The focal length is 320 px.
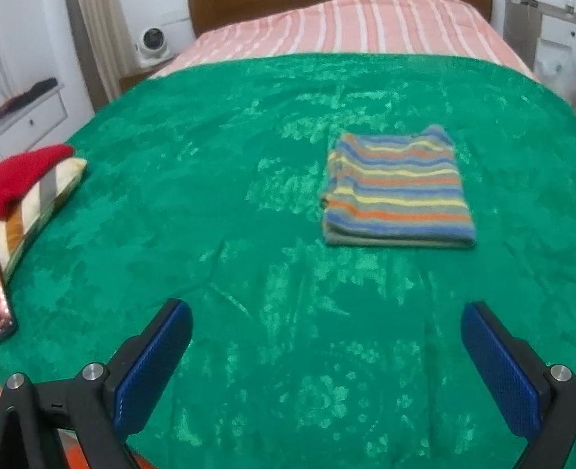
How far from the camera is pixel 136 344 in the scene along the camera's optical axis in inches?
3.31

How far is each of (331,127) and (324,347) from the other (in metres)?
0.455

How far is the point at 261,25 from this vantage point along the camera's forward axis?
1578 millimetres

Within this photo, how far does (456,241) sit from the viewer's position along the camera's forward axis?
357 mm

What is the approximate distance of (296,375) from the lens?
0.945 ft

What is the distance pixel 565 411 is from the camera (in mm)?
44

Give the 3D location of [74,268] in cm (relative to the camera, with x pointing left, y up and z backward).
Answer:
(33.2, -5.9, -42.3)

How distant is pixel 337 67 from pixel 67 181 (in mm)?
833

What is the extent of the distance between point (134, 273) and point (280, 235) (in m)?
0.206

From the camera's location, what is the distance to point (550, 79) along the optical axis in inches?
46.39

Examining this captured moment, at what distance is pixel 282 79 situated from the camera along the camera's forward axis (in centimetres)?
89.4

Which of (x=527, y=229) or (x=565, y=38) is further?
(x=565, y=38)

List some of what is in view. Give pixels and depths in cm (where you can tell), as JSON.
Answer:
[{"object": "striped garment", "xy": [398, 192], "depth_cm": 42.3}, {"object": "red folded cloth", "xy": [11, 179]}, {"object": "green bedspread", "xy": [276, 283], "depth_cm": 36.8}, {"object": "striped pillow", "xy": [16, 221]}]

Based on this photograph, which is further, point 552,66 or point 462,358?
point 552,66

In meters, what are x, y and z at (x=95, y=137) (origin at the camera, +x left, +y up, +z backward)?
(0.575, 0.268, -0.805)

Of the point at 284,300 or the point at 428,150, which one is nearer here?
the point at 284,300

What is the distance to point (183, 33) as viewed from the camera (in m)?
1.982

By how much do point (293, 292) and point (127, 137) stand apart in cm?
66.3
